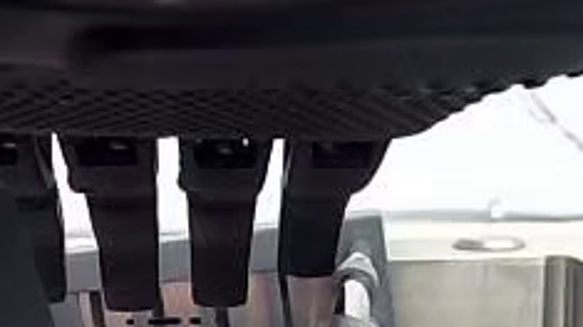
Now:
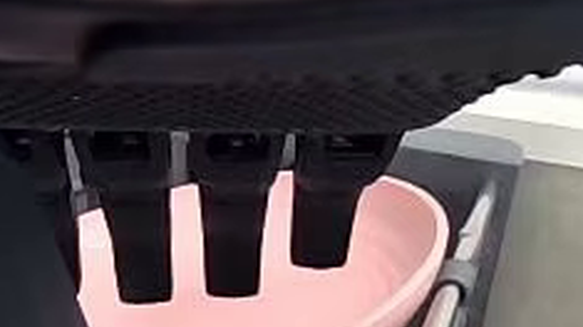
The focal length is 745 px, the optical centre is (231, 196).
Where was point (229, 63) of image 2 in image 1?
on the gripper
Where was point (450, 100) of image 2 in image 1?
on the gripper
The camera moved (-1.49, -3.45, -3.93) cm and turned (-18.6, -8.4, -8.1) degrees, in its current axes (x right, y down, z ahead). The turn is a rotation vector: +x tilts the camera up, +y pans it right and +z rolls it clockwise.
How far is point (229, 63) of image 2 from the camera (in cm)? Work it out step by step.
Same point in image 1: it moves with the camera, so can't triangulate
Depth ≈ 6.3 cm
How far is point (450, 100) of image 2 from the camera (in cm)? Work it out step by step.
Same point in image 1: it moves with the camera, so can't triangulate
Depth ≈ 8.5 cm
